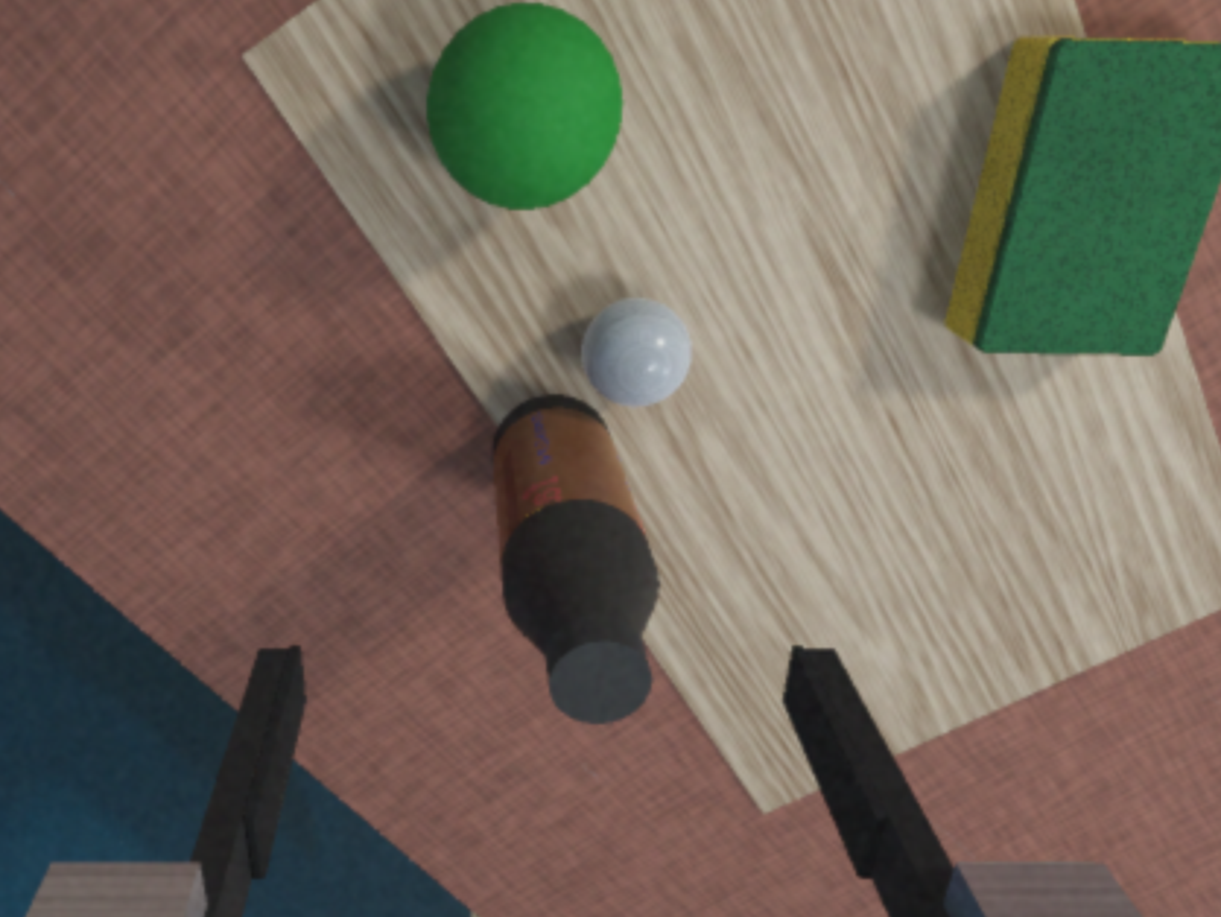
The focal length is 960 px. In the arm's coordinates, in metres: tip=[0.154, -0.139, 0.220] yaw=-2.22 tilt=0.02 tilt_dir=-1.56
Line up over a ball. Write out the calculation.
Ball: pixel (524, 106)
Going straight down, the gripper lands at: (488, 234)
Offset right in the image ≈ 0.008 m
Offset up in the image ≈ 0.054 m
Image right, in the arm's axes = (cos(yaw), sin(yaw)) = (cos(-2.22), sin(-2.22)) = (-0.605, -0.797)
Image up, in the arm's axes = (-sin(yaw), cos(yaw)) = (0.797, -0.605)
Move = offset right × image right + offset up × image up = 0.008 × (-0.605, -0.797) + 0.054 × (0.797, -0.605) = (0.038, -0.039) m
Target = tip + move = (0.154, -0.139) + (0.038, -0.039) = (0.192, -0.178) m
Length of the move = √(0.038² + (-0.039)²) = 0.054 m
Lined up to begin with (within 0.02 m)? 0.054 ≥ 0.02, so no
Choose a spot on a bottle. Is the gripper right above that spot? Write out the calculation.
Bottle: pixel (573, 556)
Going straight down, the gripper lands at: (488, 234)
Offset right in the image ≈ 0.023 m
Offset up in the image ≈ -0.074 m
Image right, in the arm's axes = (cos(yaw), sin(yaw)) = (cos(-2.22), sin(-2.22)) = (-0.605, -0.797)
Image up, in the arm's axes = (-sin(yaw), cos(yaw)) = (0.797, -0.605)
Move = offset right × image right + offset up × image up = 0.023 × (-0.605, -0.797) + (-0.074) × (0.797, -0.605) = (-0.073, 0.026) m
Target = tip + move = (0.154, -0.139) + (-0.073, 0.026) = (0.081, -0.113) m
Length of the move = √((-0.073)² + 0.026²) = 0.077 m
Lined up (within 0.02 m)? 0.077 ≥ 0.02, so no
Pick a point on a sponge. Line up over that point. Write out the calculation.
Sponge: pixel (1096, 191)
Going straight down, the gripper lands at: (488, 234)
Offset right in the image ≈ 0.218 m
Offset up in the image ≈ 0.021 m
Image right, in the arm's axes = (cos(yaw), sin(yaw)) = (cos(-2.22), sin(-2.22)) = (-0.605, -0.797)
Image up, in the arm's axes = (-sin(yaw), cos(yaw)) = (0.797, -0.605)
Move = offset right × image right + offset up × image up = 0.218 × (-0.605, -0.797) + 0.021 × (0.797, -0.605) = (-0.115, -0.186) m
Target = tip + move = (0.154, -0.139) + (-0.115, -0.186) = (0.039, -0.325) m
Length of the move = √((-0.115)² + (-0.186)²) = 0.219 m
Lined up to begin with (within 0.02 m)? 0.219 ≥ 0.02, so no
